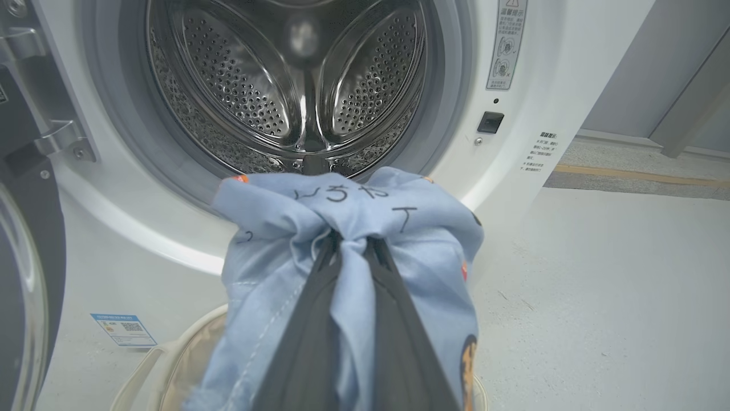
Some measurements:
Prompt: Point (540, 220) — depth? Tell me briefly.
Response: About 39.9 in.

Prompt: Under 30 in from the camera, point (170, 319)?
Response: Yep

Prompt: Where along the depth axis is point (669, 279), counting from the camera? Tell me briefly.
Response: Around 33.5 in.

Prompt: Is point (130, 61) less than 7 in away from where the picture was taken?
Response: Nope

